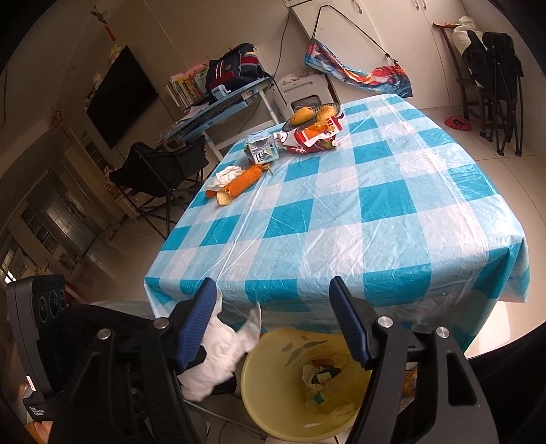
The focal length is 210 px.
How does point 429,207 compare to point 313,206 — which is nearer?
point 429,207

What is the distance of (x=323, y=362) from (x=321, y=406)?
0.12 metres

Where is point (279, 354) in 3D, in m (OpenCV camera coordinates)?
(0.014, 0.244, 0.359)

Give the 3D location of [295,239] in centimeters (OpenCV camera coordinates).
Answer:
(2.3, 1.0, 20.7)

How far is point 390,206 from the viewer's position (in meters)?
0.18

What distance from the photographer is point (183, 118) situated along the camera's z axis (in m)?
1.20

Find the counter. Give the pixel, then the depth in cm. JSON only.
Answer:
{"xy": [341, 222], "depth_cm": 19.4}

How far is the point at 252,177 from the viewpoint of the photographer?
337 millimetres

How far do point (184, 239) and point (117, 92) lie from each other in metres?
2.29

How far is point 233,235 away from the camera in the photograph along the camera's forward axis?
265 millimetres

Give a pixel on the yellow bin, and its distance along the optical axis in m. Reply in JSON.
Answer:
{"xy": [273, 402], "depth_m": 0.291}

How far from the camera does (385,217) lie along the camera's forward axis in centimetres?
17.0

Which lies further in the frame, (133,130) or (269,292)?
(133,130)

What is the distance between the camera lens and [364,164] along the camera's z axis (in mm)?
242

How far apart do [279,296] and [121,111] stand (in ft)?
8.24

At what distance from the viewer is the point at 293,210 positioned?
24.5cm

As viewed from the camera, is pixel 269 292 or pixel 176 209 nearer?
pixel 269 292

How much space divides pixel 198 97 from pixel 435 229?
1.74 metres

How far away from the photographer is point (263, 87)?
3.643 ft
